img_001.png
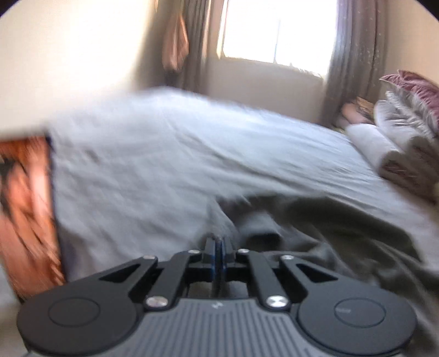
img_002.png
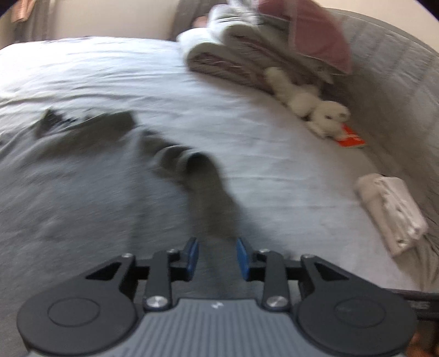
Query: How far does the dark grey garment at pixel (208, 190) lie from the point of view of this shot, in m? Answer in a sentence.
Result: The depth is 0.23 m.
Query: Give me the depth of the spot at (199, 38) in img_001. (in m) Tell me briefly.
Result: Approximately 1.88 m.
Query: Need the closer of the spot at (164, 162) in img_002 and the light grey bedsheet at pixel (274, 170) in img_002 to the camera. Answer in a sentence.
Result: The spot at (164, 162) in img_002 is nearer.
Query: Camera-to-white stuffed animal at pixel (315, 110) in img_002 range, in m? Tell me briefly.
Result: Around 0.56 m.
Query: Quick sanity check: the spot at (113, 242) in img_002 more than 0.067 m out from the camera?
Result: Yes
